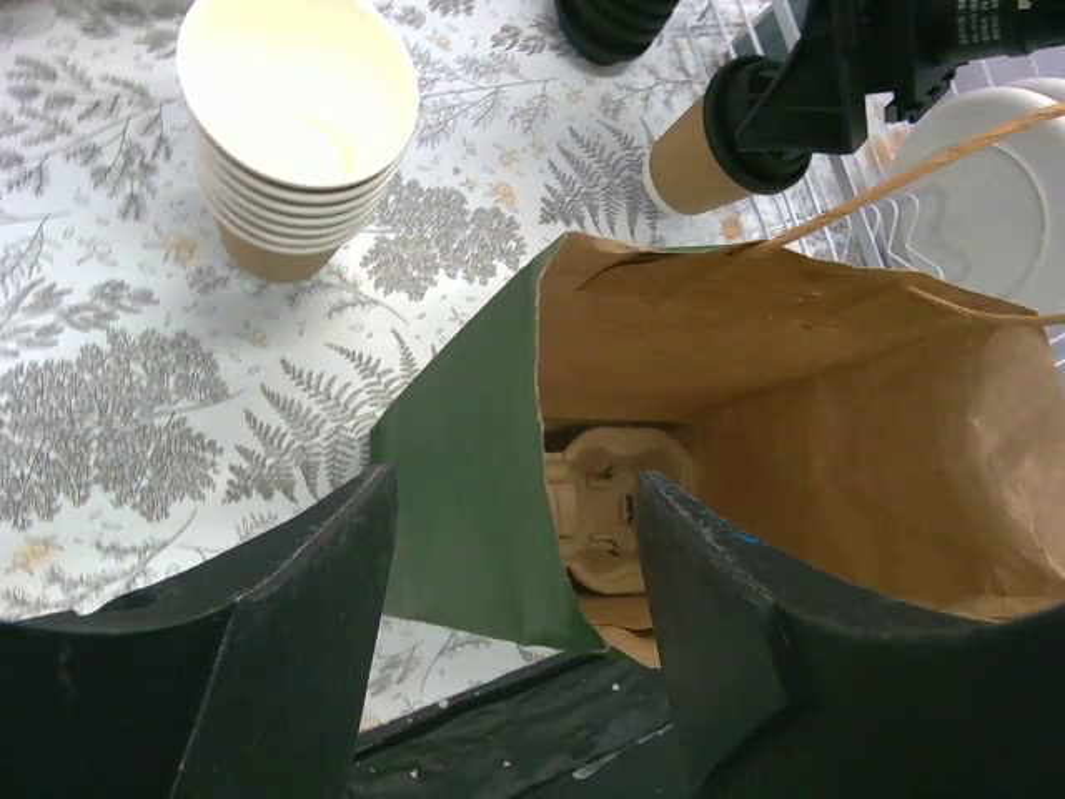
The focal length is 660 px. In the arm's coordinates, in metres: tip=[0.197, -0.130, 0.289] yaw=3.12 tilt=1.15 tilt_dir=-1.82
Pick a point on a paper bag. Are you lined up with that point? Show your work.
Paper bag: at (867, 416)
Where the gripper would land if it went straight down: (320, 523)
Offset right in the picture ~ 0.210 m
Offset up in the picture ~ 0.046 m
Picture right, in the arm's axes = (cos(yaw), sin(yaw)) = (cos(3.12), sin(3.12)) = (-1.000, 0.022)
Picture up, in the arm's axes = (-sin(yaw), cos(yaw)) = (-0.022, -1.000)
Move = offset right * picture right + offset up * picture up = 0.210 * (-1.000, 0.022) + 0.046 * (-0.022, -1.000) = (-0.211, -0.041) m
Goal = tip + move = (0.197, -0.130) + (-0.211, -0.041) = (-0.014, -0.171) m
Distance to move = sqrt((-0.211)**2 + (-0.041)**2) = 0.215 m
Lined up (within 0.02 m)? 0.215 >= 0.02, so no
